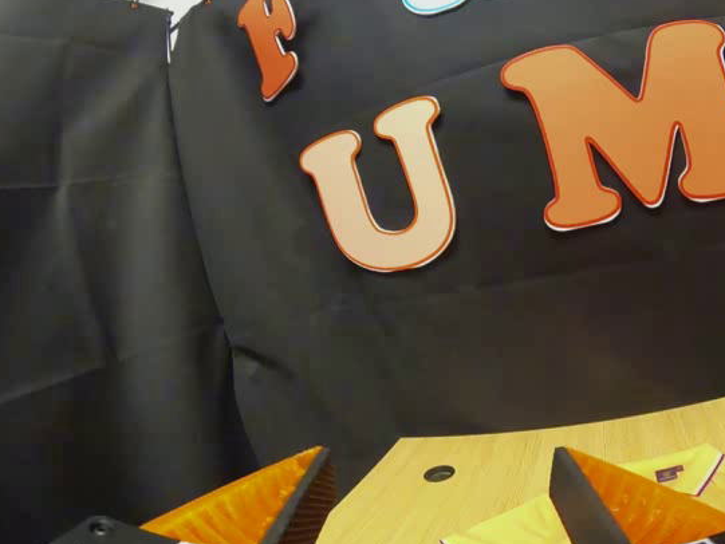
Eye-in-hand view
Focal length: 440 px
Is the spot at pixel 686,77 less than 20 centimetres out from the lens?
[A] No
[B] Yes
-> A
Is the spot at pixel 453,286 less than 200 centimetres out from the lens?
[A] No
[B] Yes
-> B
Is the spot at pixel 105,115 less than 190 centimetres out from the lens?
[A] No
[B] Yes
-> B
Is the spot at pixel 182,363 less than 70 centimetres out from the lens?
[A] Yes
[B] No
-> B
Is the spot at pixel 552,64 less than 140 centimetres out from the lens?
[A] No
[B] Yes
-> B
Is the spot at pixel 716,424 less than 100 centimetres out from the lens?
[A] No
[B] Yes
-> B
